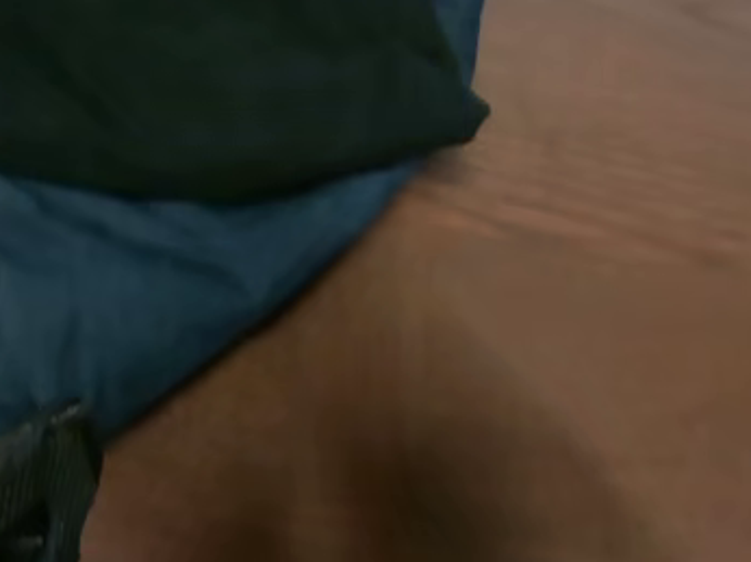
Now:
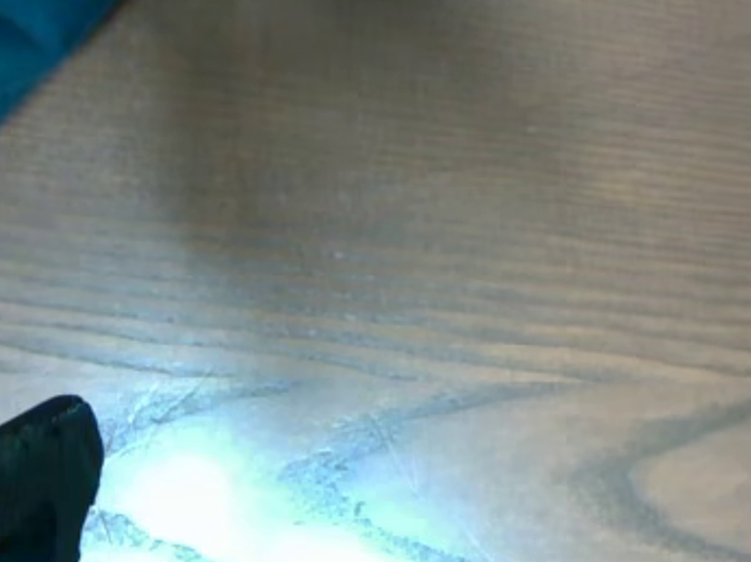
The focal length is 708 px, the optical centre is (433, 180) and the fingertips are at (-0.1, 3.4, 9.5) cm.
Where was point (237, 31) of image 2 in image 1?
[400, 323]
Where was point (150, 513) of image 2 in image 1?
out of view
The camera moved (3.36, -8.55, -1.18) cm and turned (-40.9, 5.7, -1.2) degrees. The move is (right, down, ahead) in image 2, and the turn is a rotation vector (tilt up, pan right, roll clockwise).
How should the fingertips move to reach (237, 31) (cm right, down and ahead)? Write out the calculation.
In image 1: (400, 323)
Lens distortion: small
Corrected for the turn = (400, 323) rotated by (40.9, -5.7, 1.2) degrees = (319, -224)
Parallax in y = -224 − 31 = -255 px
Pixels from centre = -224 − 180 = -404 px
Depth = (focal length × move down − pixels from centre × move ahead) ÷ parallax = (708 × (-8.55) − (-404) × (-1.18)) ÷ (-255) = (-6053.4 − 476.72) ÷ (-255) = -6530.12 ÷ (-255) = 25.6 cm
Right of the camera = (x − centre x) × depth ÷ focal length = (237 − 433) × 25.6 ÷ 708 = -7.1 cm
Down from the camera = (y − centre y) × depth ÷ focal length = (31 − 180) × 25.6 ÷ 708 = -5.4 cm
From the fingertips = (right, down, depth) − fingertips = (-7.1, -5.4, 25.6) − (-0.1, 3.4, 9.5) = (-7.0, -8.8, 16.1) cm
Between the fingers? no
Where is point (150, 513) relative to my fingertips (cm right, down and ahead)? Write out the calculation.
In image 1: out of view, so can't triangulate
Depth by eye ≈ 23.8 cm
Right of the camera = (x − centre x) × depth ÷ focal length = (150 − 433) × 23.8 ÷ 708 = -9.5 cm
Down from the camera = (y − centre y) × depth ÷ focal length = (513 − 180) × 23.8 ÷ 708 = 11.2 cm
From the fingertips = (right, down, depth) − fingertips = (-9.5, 11.2, 23.8) − (-0.1, 3.4, 9.5) = (-9.4, 7.8, 14.3) cm
Between the fingers? no
